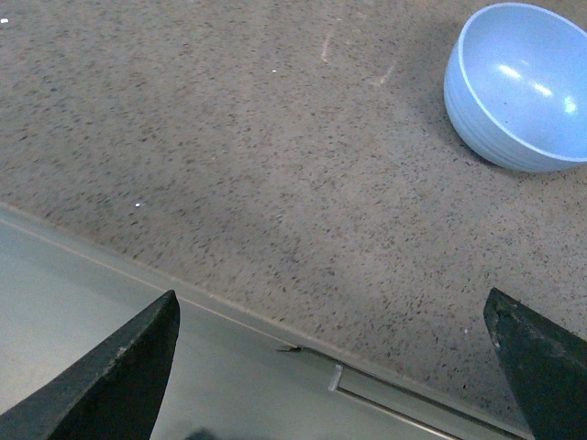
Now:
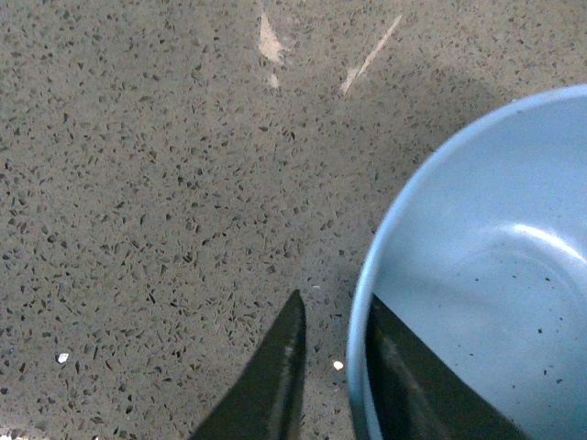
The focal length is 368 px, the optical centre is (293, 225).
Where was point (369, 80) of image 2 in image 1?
[424, 24]
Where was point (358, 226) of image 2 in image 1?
[426, 80]
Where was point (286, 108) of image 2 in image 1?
[390, 32]
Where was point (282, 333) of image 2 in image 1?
on the gripper
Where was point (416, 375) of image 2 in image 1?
on the gripper
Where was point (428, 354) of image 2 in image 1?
on the gripper
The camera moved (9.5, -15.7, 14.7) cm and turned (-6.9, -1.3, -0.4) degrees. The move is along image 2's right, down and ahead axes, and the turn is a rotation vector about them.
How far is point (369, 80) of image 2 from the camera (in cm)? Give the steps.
Same point in image 1: (424, 24)
Lens distortion: small
Corrected for the turn = (424, 24) rotated by (6.9, 1.3, 0.4) degrees = (446, -39)
Parallax in y = -39 - 80 = -119 px
Pixels from centre = -39 - 225 = -264 px
Depth = (focal length · move down - pixels from centre · move ahead) / parallax = (368 · (-15.7) - (-264) · 14.7) / (-119) = (-5777.6 - (-3880.8)) / (-119) = -1896.8 / (-119) = 15.9 cm
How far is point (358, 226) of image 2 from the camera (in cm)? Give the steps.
Same point in image 1: (426, 80)
Lens distortion: small
Corrected for the turn = (426, 80) rotated by (6.9, 1.3, 0.4) degrees = (445, 25)
Parallax in y = 25 - 226 = -201 px
Pixels from centre = 25 - 225 = -200 px
Depth = (focal length · move down - pixels from centre · move ahead) / parallax = (368 · (-15.7) - (-200) · 14.7) / (-201) = (-5777.6 - (-2940)) / (-201) = -2837.6 / (-201) = 14.1 cm
